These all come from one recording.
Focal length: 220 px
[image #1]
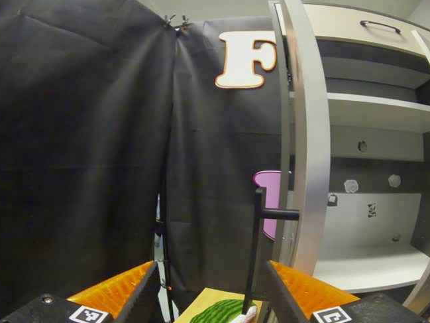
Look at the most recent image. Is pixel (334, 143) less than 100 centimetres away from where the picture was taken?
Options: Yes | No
Yes

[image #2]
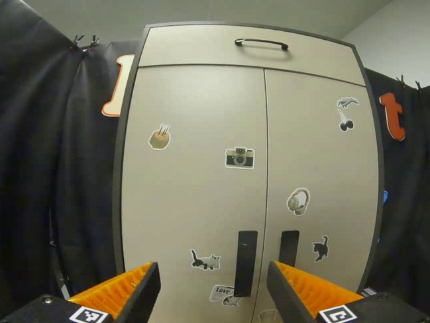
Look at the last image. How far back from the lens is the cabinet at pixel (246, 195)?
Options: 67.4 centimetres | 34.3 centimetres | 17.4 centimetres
34.3 centimetres

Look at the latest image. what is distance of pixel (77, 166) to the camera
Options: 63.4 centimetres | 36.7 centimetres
63.4 centimetres

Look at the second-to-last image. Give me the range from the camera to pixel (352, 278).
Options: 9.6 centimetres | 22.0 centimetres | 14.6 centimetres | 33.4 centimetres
33.4 centimetres

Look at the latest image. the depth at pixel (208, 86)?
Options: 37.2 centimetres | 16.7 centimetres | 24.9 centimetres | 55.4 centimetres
37.2 centimetres

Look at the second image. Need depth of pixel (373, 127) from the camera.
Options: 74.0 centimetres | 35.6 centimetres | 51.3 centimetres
35.6 centimetres

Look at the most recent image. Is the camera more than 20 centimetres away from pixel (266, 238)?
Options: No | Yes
Yes

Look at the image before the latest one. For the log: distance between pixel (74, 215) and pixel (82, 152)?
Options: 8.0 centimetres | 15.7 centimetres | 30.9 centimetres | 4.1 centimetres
15.7 centimetres

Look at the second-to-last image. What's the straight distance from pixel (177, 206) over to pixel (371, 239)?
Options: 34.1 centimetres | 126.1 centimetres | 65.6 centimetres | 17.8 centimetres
65.6 centimetres

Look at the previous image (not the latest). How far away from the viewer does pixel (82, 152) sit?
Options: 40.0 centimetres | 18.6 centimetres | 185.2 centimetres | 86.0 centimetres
40.0 centimetres

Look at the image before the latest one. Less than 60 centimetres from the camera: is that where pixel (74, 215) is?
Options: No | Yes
Yes

